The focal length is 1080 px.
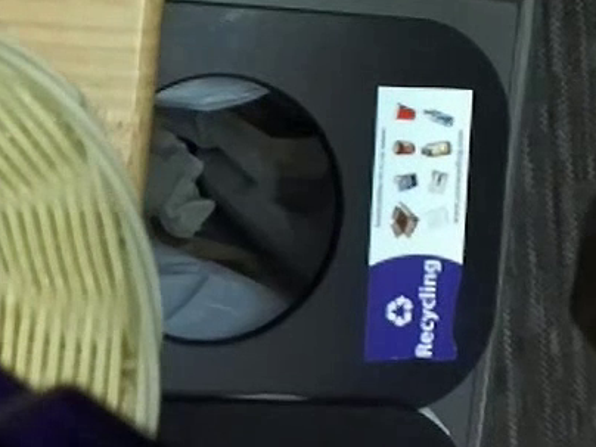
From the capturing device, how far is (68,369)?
0.768 ft

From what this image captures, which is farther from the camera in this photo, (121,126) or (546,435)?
(546,435)

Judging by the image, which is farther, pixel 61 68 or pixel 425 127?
pixel 425 127

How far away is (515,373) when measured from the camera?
158.5 cm

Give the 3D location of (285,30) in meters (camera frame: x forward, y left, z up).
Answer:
(0.796, 0.009, 0.142)

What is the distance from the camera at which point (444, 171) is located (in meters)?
0.861

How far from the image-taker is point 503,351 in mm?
1573

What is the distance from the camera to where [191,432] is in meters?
0.832

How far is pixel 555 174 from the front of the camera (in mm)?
1565

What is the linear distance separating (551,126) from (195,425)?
0.876m

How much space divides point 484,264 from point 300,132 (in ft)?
0.570

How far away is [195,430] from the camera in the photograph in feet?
2.739

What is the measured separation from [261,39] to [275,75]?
2.9 cm

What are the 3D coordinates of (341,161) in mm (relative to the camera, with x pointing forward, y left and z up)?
(832, -31, 47)

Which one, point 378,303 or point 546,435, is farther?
point 546,435

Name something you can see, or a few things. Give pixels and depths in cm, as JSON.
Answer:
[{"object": "recycling bin", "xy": [326, 47], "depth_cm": 81.1}]

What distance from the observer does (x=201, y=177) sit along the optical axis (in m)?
1.123

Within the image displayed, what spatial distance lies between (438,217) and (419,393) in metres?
0.139
